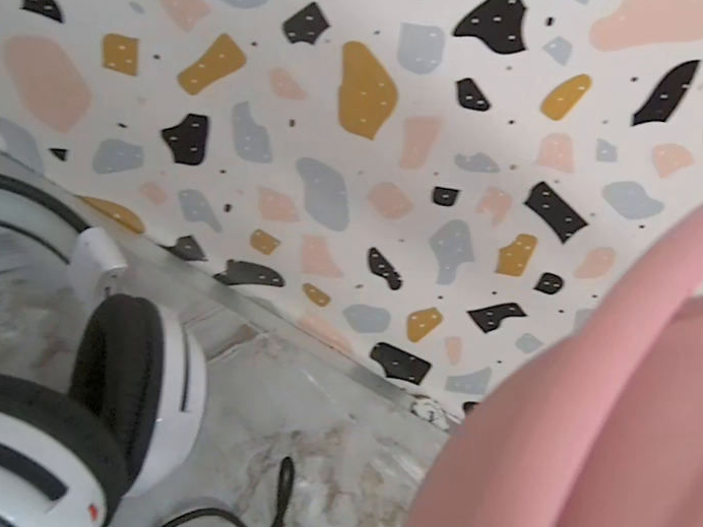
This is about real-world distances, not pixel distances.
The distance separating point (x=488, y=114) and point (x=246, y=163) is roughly 17.2 cm.
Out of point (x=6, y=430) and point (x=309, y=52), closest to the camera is point (x=6, y=430).
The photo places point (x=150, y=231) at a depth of 54.1 cm.
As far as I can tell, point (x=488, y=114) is 44.6 cm from the camera.
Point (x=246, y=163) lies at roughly 49.4 cm from the camera.
